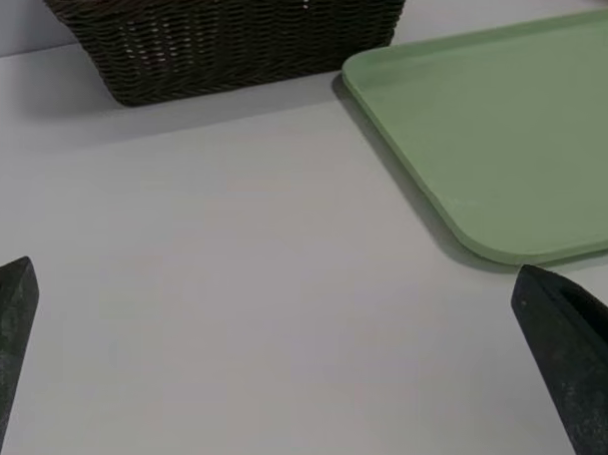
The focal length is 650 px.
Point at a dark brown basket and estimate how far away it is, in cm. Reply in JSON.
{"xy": [247, 31], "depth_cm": 48.0}
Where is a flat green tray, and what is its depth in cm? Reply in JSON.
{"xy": [586, 106], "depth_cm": 44.1}
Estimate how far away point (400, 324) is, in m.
0.32
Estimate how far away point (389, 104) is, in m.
0.47
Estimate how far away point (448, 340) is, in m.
0.31
